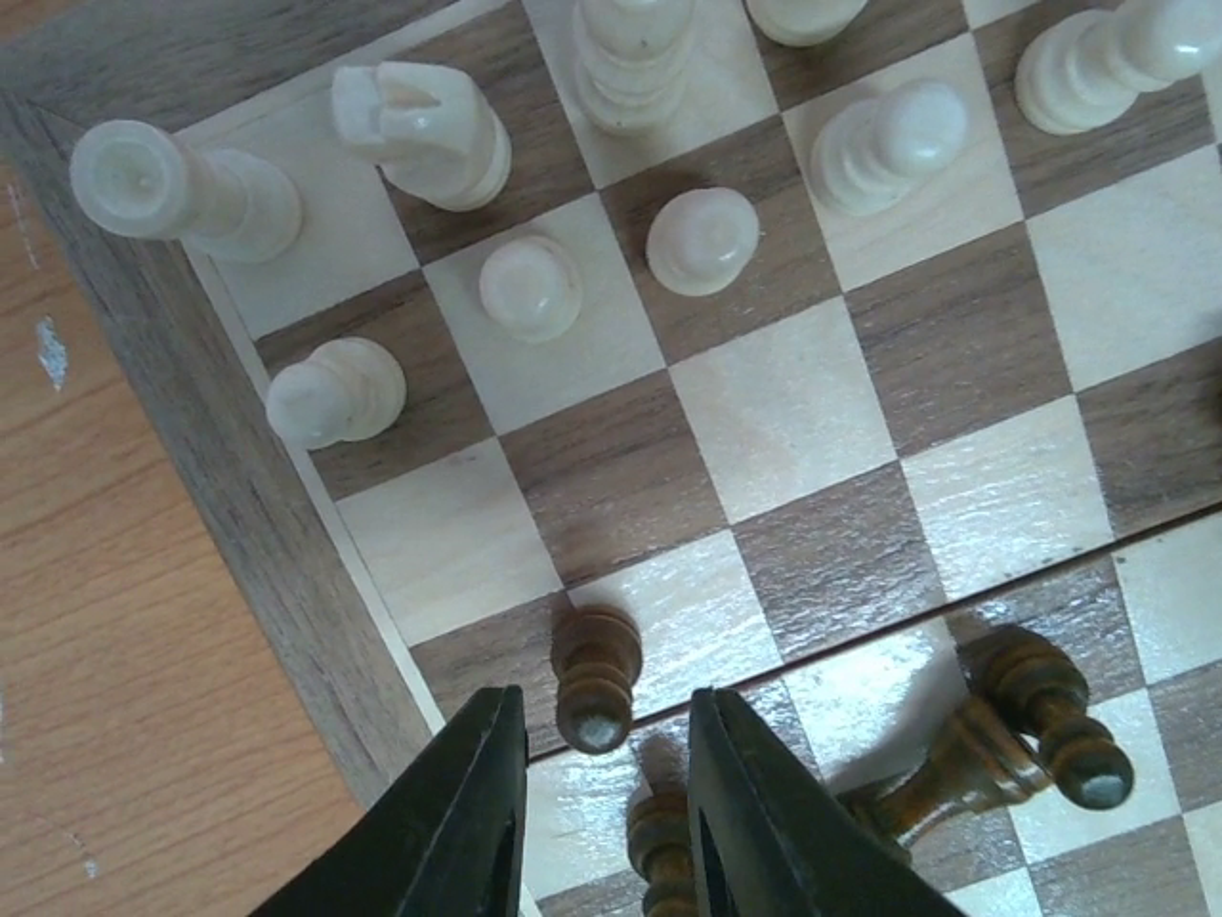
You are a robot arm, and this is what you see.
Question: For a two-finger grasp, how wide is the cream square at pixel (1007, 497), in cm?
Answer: 3.0

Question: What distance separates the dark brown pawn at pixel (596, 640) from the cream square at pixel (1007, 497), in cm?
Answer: 7.4

